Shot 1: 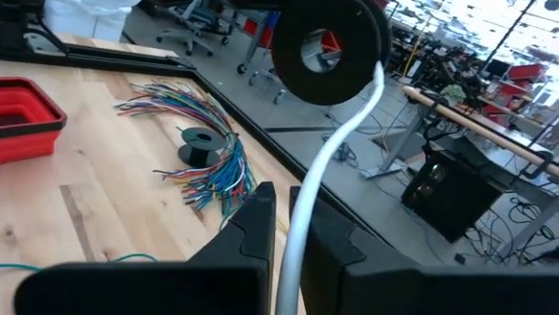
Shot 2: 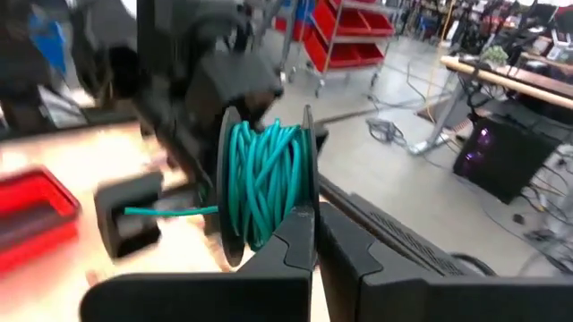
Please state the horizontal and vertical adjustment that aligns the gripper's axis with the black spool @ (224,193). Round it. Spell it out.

four centimetres left, one centimetre up

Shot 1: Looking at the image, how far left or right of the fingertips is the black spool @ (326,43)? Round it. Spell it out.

three centimetres right

